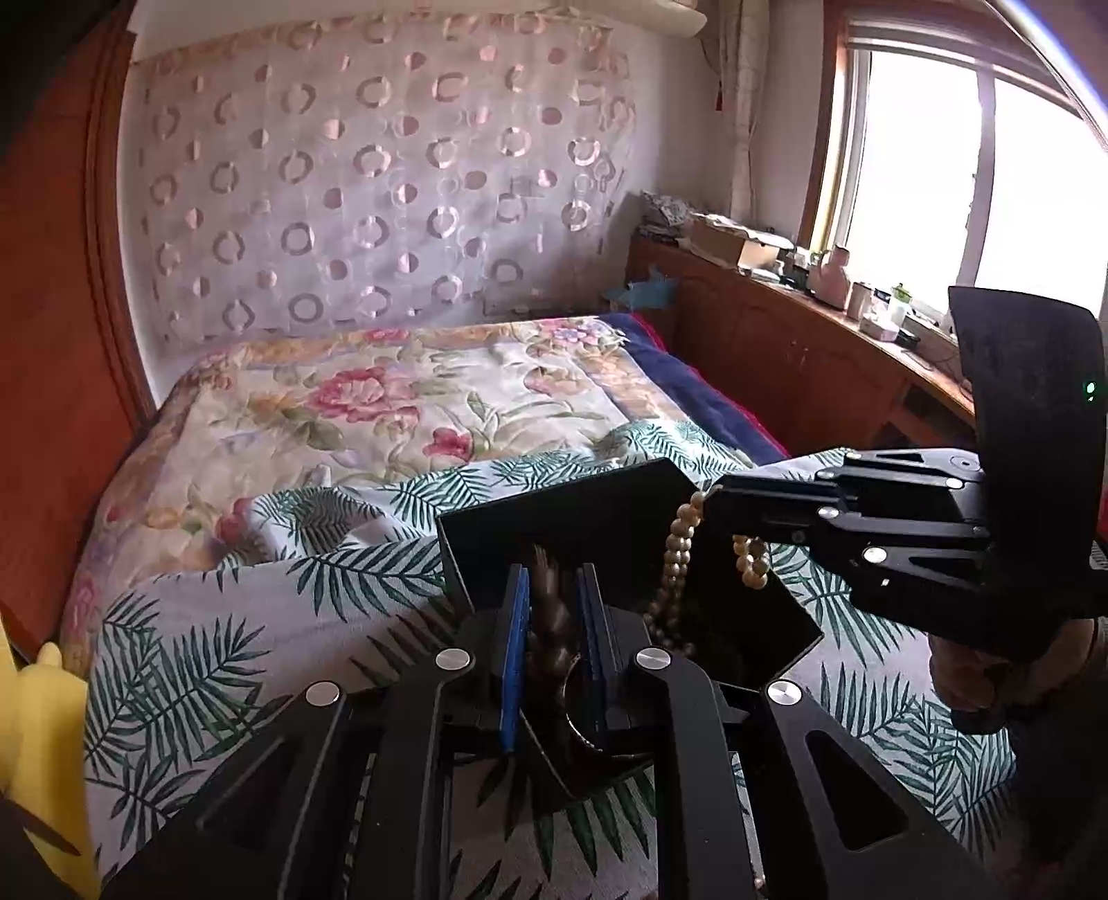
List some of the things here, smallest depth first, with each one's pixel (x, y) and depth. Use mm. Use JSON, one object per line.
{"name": "black box", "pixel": [619, 521], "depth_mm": 226}
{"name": "floral bedspread", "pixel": [384, 407], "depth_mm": 853}
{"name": "pink vase", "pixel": [831, 282], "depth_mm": 1245}
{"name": "wooden cabinet", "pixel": [806, 371], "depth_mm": 1252}
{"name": "cardboard box", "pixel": [733, 244], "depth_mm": 1410}

